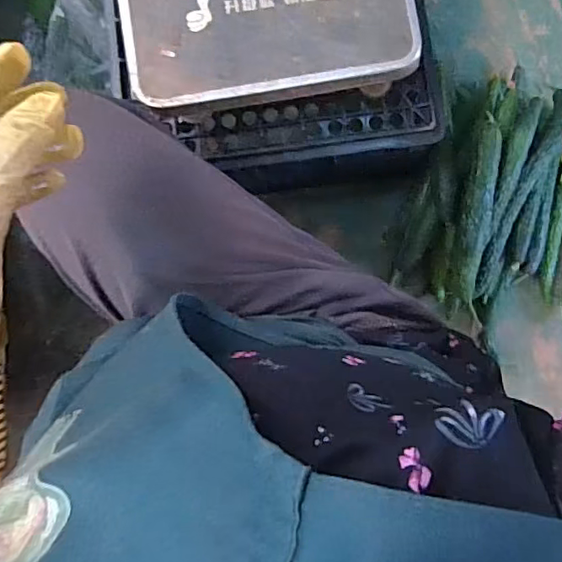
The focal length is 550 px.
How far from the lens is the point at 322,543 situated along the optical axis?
6.91 inches

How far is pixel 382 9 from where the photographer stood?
0.53 meters

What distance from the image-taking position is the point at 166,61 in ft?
1.82

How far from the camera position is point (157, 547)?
0.21 m

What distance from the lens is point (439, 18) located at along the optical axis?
0.83 meters

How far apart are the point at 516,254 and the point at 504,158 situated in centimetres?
14.0

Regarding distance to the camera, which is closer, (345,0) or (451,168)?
(345,0)

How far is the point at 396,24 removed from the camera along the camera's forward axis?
52.6 cm

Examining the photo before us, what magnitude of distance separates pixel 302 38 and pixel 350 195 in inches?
14.47

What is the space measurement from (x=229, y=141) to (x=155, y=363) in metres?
0.42

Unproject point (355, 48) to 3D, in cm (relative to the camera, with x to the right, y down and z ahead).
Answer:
(7.8, -24.2, 53.0)

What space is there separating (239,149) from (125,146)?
192 millimetres

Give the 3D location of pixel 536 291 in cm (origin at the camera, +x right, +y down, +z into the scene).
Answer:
(40.0, 1.4, 80.7)

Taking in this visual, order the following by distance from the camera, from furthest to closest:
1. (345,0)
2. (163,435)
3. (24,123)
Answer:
(345,0) → (24,123) → (163,435)

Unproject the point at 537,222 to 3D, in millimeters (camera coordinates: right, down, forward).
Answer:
(373, -86, 734)

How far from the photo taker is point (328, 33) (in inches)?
21.04

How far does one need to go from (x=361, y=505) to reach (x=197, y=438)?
0.251 ft

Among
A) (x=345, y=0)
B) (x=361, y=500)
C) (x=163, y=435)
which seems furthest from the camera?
(x=345, y=0)

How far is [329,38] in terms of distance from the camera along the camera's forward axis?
53.4 centimetres

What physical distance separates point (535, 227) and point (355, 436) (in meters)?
0.64

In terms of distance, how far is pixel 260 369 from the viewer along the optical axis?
0.25 meters

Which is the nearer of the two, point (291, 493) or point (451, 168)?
point (291, 493)

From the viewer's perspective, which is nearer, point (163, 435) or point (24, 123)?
point (163, 435)
